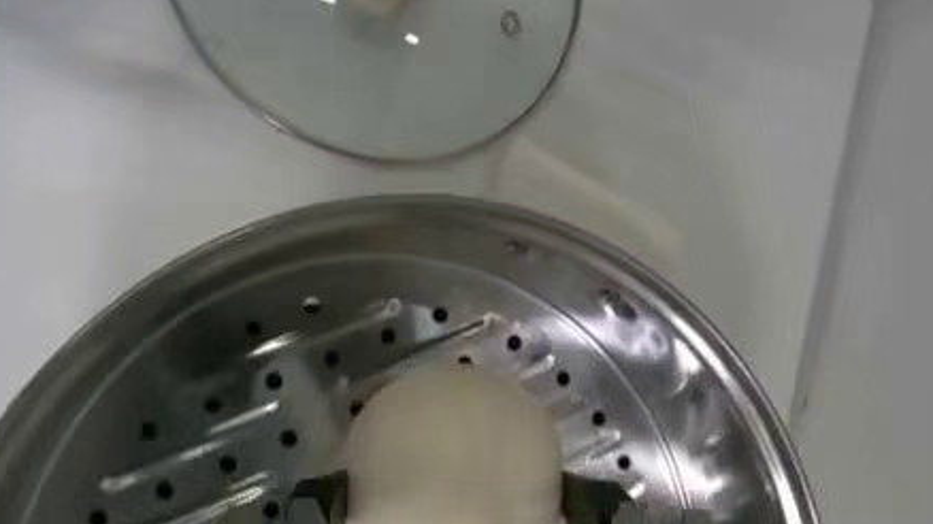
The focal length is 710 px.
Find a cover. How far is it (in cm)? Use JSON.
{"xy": [367, 26], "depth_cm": 46.2}
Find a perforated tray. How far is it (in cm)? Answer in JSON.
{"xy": [182, 505], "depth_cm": 26.5}
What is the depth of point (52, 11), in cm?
41.3
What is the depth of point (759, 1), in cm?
55.7
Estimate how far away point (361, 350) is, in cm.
29.2
